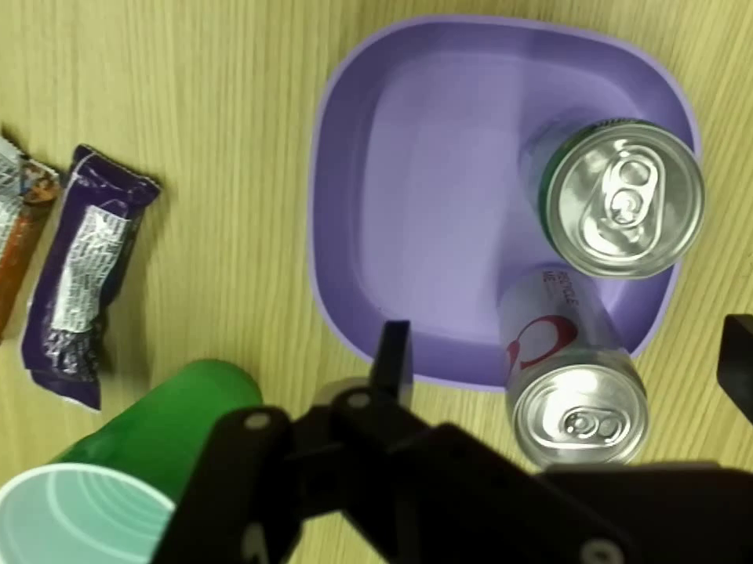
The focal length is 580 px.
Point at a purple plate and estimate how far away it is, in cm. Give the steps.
Location: (448, 88)
Opposite edges: (334, 330), (583, 30)
Size in the image = √((583 - 334)² + (330 - 30)²) = 390 px
Physical size ≈ 18.9 cm
Depth = focal length · physical size / size in the image = 580 · 18.9 / 390 = 28.1 cm
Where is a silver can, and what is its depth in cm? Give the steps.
Location: (576, 402)
Opposite edges: (508, 373), (631, 360)
Size in the image = √((631 - 508)² + (373 - 360)²) = 124 px
Physical size ≈ 4.7 cm
Depth = focal length · physical size / size in the image = 580 · 4.7 / 124 = 22.0 cm
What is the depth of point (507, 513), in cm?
7.8
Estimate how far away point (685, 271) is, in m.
0.315
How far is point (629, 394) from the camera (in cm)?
21.4
